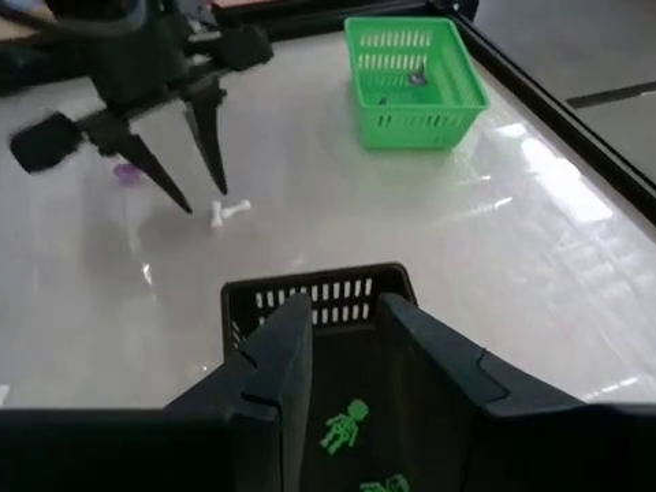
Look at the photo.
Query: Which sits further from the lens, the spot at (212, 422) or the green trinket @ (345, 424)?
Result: Farther: the green trinket @ (345, 424)
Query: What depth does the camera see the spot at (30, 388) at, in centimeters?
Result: It's 26.7 cm away.
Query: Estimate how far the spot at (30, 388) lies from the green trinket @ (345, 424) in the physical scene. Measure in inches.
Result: roughly 7.6 in
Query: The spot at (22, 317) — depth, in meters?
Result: Approximately 0.295 m.
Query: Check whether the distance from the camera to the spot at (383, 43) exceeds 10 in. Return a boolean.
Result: True
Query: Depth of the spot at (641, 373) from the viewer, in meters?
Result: The camera is 0.301 m from the spot at (641, 373).
